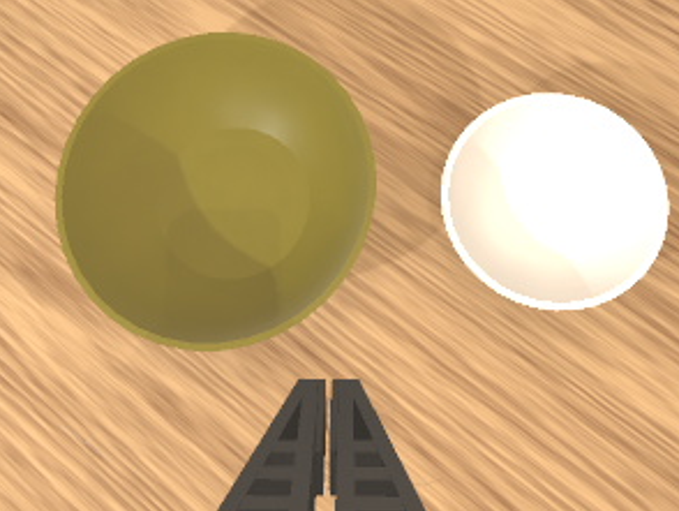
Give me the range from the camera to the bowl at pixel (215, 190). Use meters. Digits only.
0.318
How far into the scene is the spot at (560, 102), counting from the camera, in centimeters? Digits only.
29.2
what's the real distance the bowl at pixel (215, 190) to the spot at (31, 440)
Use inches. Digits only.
5.4
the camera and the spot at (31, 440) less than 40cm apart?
Yes
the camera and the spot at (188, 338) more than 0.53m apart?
No
